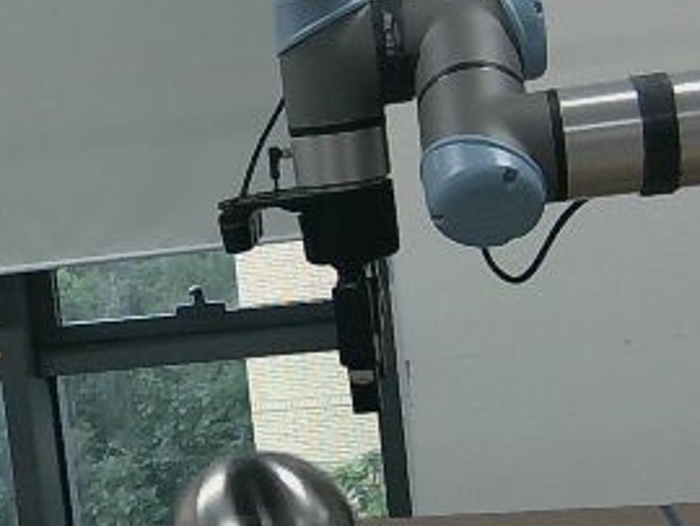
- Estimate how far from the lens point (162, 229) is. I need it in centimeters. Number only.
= 252.0
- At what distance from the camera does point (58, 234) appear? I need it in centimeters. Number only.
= 253.6
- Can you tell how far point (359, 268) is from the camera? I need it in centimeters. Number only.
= 90.1
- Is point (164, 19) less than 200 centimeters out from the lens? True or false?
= False
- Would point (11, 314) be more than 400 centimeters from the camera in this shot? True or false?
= False
